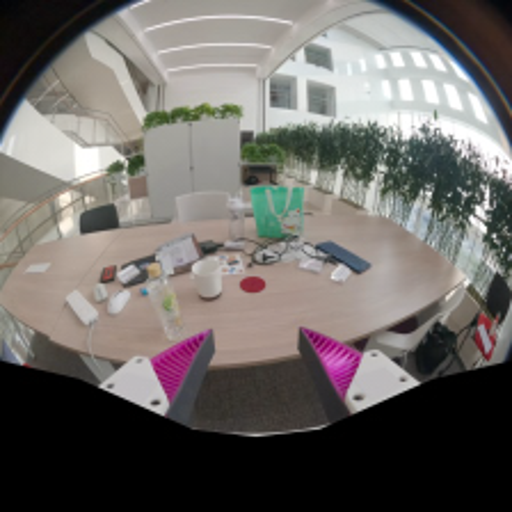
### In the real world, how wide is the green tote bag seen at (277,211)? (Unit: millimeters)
about 237 mm

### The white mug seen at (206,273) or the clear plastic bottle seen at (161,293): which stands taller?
the clear plastic bottle

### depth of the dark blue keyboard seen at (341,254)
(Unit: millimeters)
about 850 mm

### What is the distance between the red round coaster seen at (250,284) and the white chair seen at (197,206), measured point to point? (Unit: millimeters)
about 838 mm

